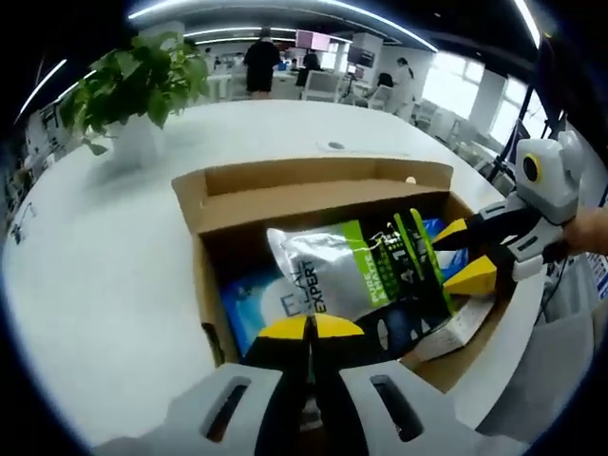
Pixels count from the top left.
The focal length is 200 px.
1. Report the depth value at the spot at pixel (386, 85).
The depth is 252.8 centimeters.
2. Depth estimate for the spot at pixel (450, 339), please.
That's 11.5 centimeters.
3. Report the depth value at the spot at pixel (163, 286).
About 16.7 centimeters from the camera.
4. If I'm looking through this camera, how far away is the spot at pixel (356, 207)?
16.7 centimeters, roughly.
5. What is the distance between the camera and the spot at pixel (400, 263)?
Estimated at 16.5 centimeters.
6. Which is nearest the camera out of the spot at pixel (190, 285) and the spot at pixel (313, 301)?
Should be the spot at pixel (313, 301).
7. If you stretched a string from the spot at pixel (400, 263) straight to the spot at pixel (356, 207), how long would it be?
About 6.4 centimeters.
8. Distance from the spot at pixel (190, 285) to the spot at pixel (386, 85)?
Roughly 361.0 centimeters.
